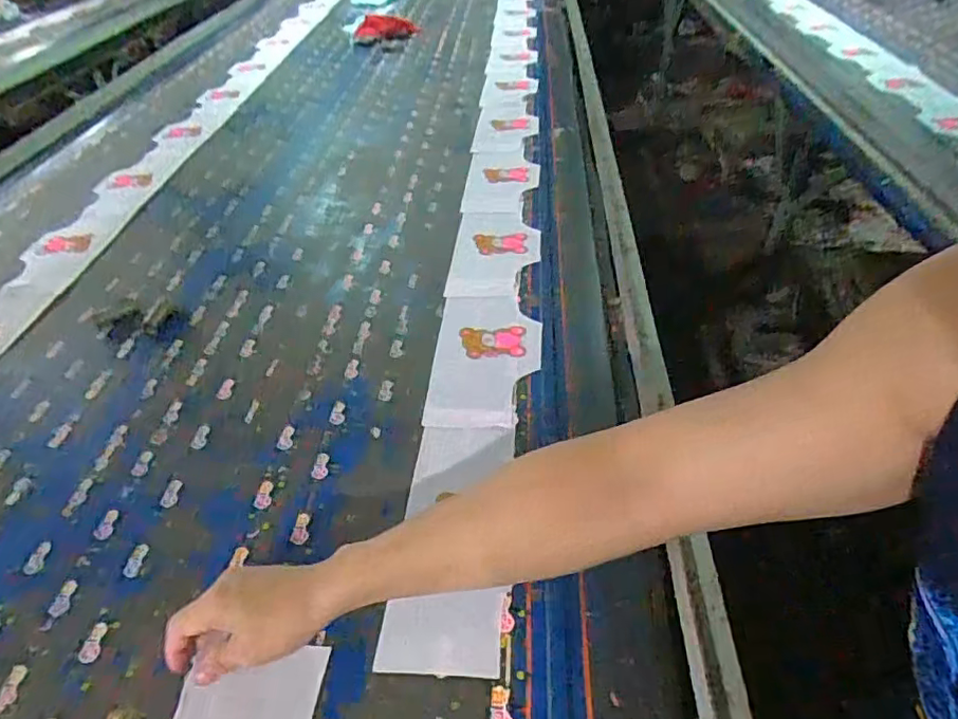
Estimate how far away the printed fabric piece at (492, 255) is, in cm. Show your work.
Endpoints: (452, 256), (540, 256)
True span ≈ 14.1 cm
Apparent span = 540 − 452 = 88 px
Focal length ≈ 600 px
Distance = focal length × true span ÷ apparent span = 600 × 14.1 ÷ 88 = 96.1 cm
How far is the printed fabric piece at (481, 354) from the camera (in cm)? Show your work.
Endpoints: (481, 297), (481, 427)
True span ≈ 16.6 cm
Apparent span = 427 − 297 = 130 px
Distance = focal length × true span ÷ apparent span = 600 × 16.6 ÷ 130 = 76.6 cm
